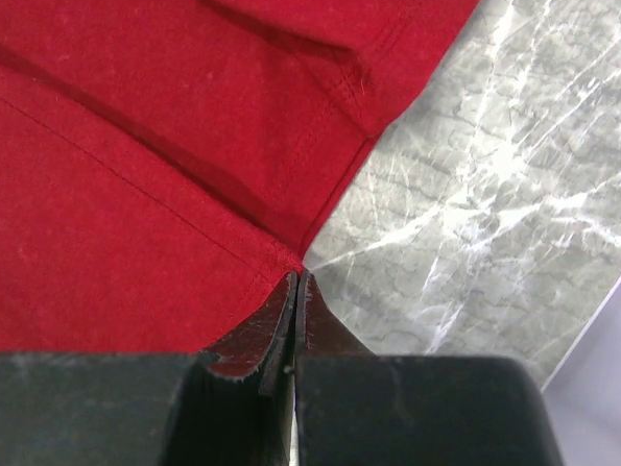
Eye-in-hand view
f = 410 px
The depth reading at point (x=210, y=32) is 166mm.
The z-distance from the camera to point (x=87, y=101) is 169mm.
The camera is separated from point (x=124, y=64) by 168mm.
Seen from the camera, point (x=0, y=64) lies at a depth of 166mm.
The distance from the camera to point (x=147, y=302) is 184mm.
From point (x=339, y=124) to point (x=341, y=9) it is 44mm.
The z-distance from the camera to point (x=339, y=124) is 172mm.
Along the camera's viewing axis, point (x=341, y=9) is 159mm out.
